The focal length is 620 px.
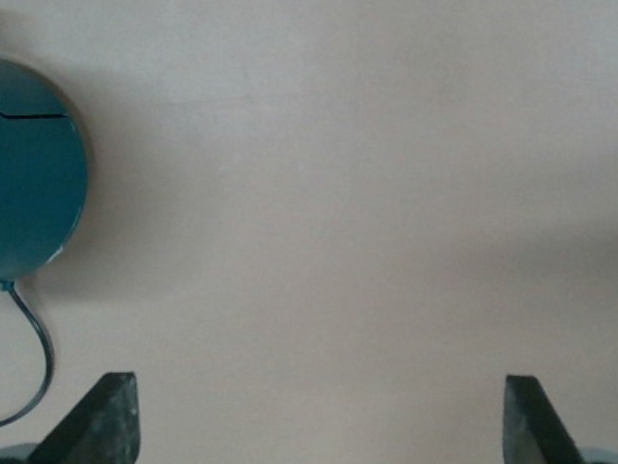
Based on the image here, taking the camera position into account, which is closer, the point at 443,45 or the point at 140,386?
the point at 443,45

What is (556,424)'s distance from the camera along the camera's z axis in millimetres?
124

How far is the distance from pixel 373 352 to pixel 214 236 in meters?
0.20

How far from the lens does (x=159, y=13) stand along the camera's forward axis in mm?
613

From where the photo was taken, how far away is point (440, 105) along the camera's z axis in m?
0.60

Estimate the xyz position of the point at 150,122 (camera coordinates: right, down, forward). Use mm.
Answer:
(-159, -111, 635)

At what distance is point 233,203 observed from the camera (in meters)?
0.64

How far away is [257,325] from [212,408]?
0.10 meters

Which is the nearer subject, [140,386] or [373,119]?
[373,119]

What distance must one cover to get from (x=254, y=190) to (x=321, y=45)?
0.523ft

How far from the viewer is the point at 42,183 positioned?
22.17 inches

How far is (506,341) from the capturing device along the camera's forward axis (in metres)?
0.64

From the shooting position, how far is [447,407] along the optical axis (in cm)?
65.6

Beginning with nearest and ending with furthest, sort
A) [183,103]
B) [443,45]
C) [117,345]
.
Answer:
[443,45], [183,103], [117,345]

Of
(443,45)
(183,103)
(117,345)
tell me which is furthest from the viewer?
(117,345)

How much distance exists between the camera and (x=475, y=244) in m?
0.62

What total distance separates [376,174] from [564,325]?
0.25 metres

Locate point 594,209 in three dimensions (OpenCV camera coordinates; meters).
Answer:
(0.285, -0.022, 0.599)

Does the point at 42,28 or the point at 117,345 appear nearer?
the point at 42,28

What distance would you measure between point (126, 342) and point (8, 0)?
368mm

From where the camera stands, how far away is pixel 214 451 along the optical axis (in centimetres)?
69.6

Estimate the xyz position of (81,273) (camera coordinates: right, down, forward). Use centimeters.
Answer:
(-23.6, 4.2, 67.4)

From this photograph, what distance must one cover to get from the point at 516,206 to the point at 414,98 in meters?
0.15
